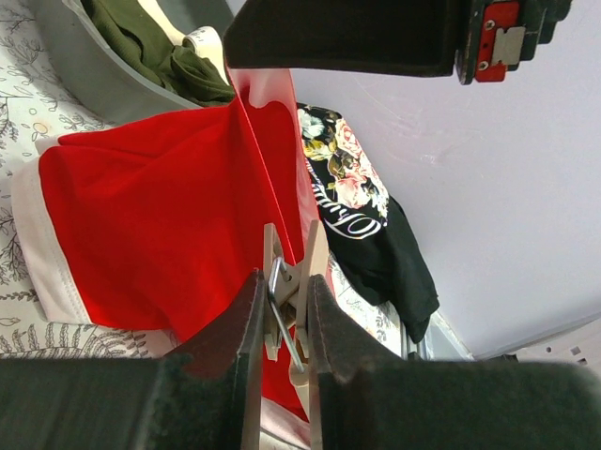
Taking depth into account, what's the distance between the point at (453, 137) and the point at (273, 281)?
My estimate is 580 mm.

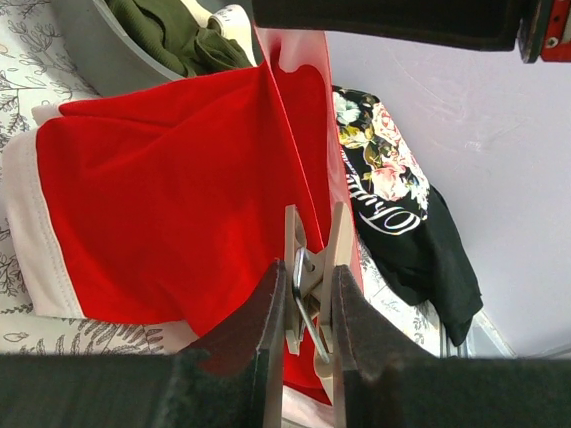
Taking depth into account, what's the distance between the point at (379, 50) and the point at (125, 373)?
My estimate is 618 mm.

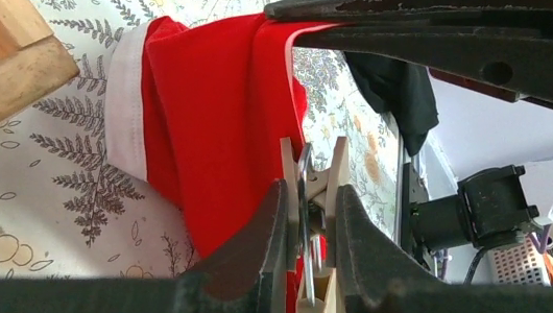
Taking depth into account, what's the distance between the point at (507, 262) and the point at (199, 47)?
My estimate is 856 mm.

